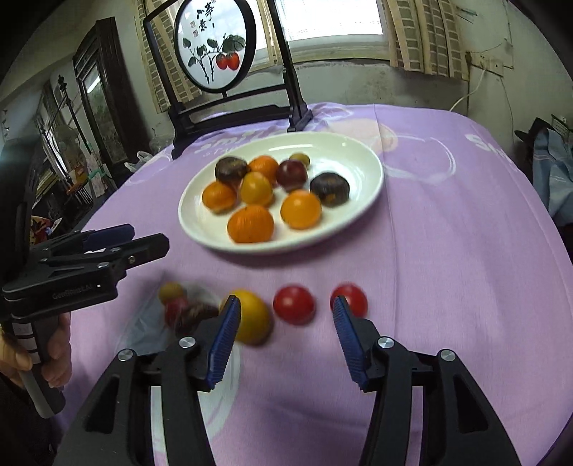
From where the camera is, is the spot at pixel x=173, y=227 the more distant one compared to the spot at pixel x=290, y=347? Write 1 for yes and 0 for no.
1
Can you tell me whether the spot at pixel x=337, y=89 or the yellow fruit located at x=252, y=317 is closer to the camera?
yellow fruit located at x=252, y=317
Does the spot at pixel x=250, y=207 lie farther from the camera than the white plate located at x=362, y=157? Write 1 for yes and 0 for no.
0
